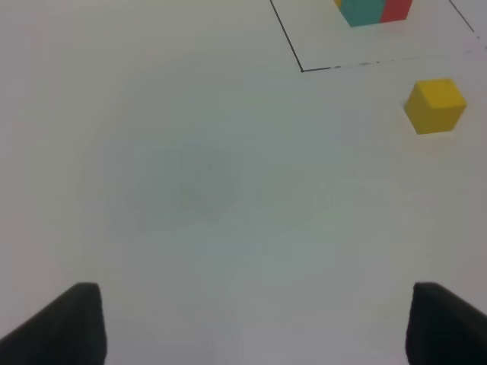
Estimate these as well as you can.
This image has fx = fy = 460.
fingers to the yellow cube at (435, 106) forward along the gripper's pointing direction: 0.350 m
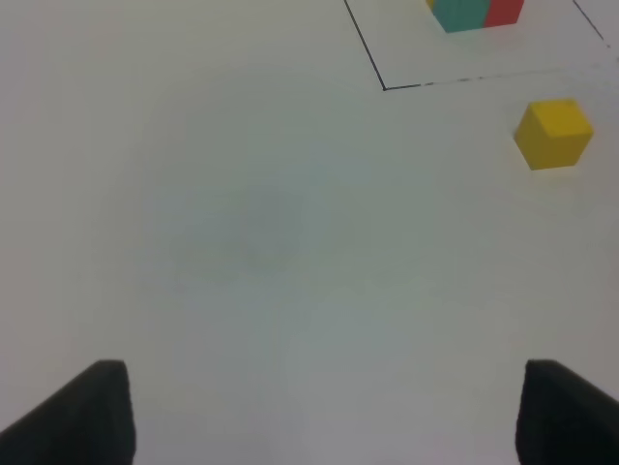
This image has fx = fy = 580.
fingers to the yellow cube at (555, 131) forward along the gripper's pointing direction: 0.351 m
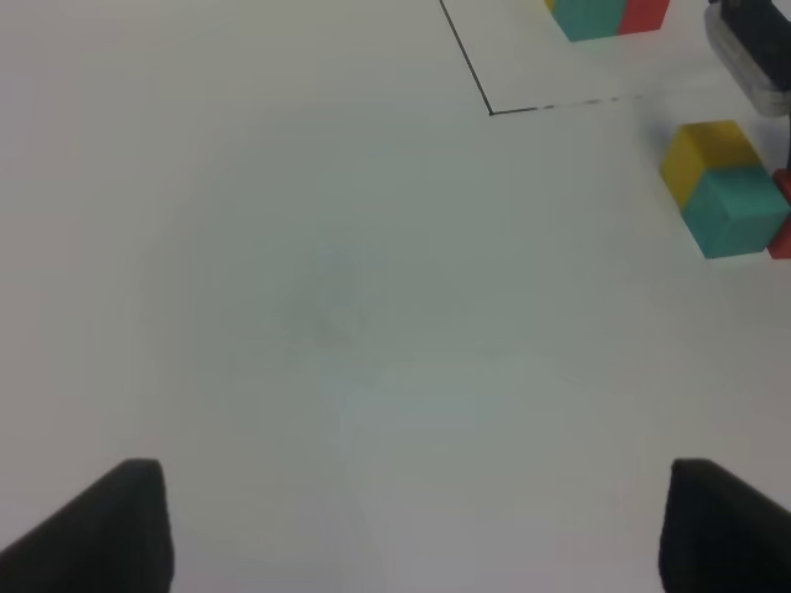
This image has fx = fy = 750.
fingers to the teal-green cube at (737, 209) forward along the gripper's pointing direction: 0.322 m
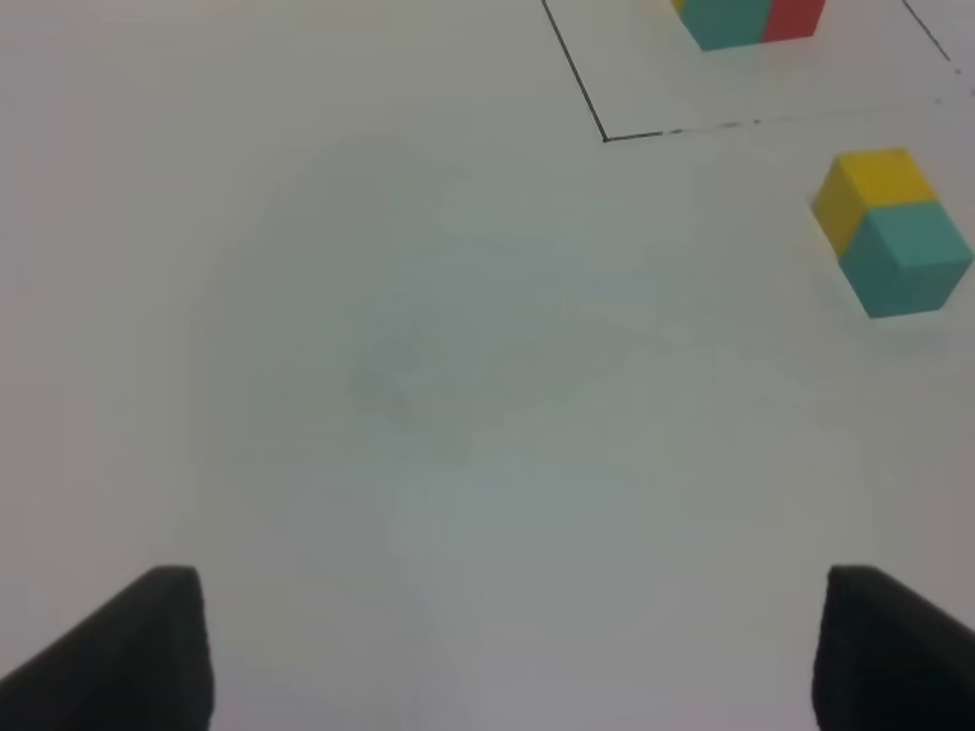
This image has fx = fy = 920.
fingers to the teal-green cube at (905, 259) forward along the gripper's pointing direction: 0.321 m
